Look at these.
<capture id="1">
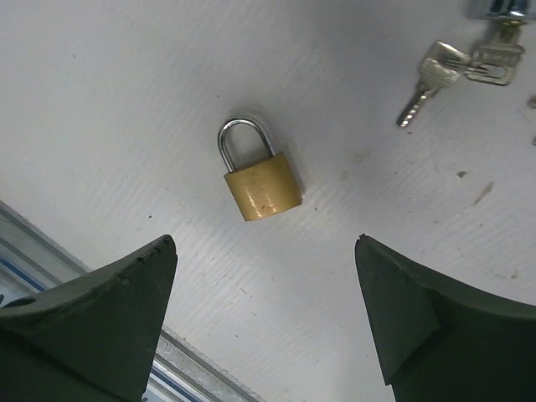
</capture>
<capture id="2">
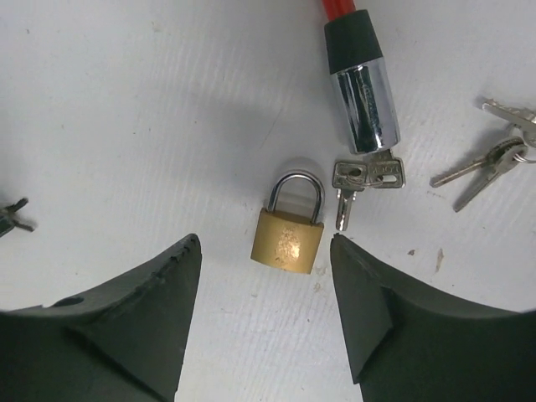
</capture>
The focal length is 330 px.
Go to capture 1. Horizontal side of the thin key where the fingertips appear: left
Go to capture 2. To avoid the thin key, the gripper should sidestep left.
